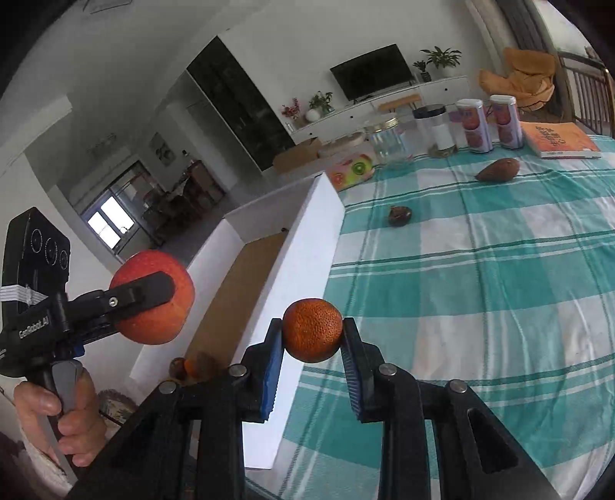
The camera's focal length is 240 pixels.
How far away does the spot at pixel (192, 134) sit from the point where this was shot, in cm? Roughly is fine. Roughly 352 centimeters.
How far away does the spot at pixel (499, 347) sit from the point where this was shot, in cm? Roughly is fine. Roughly 17 centimeters.
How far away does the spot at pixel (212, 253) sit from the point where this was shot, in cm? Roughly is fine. Roughly 54 centimeters.
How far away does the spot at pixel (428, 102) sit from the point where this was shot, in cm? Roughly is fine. Roughly 190 centimeters.
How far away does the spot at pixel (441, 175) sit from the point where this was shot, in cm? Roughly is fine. Roughly 40 centimeters.
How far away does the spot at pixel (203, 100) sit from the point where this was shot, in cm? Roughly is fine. Roughly 336 centimeters.
